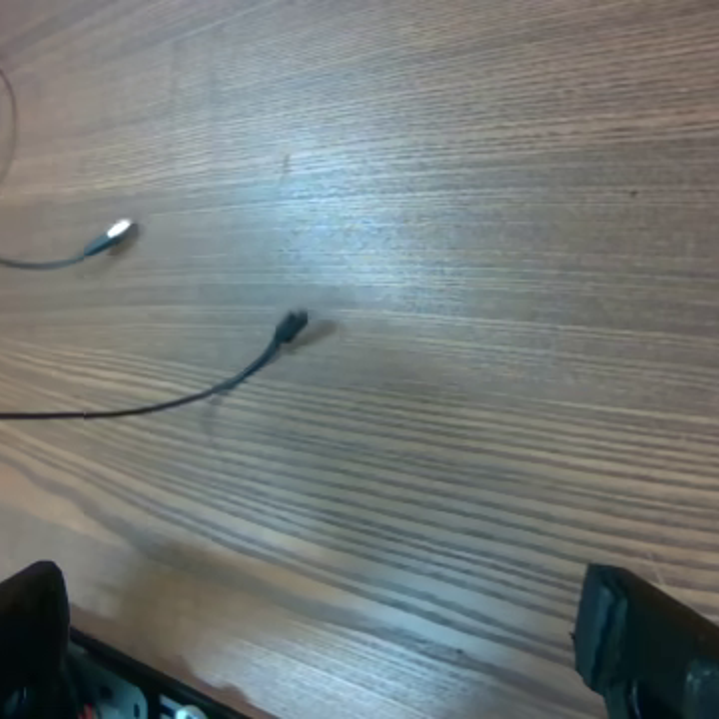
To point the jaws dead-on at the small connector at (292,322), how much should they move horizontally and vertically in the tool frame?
Left: 0.027 meters and down: 0.072 meters
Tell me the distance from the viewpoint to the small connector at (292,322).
About 0.393 meters
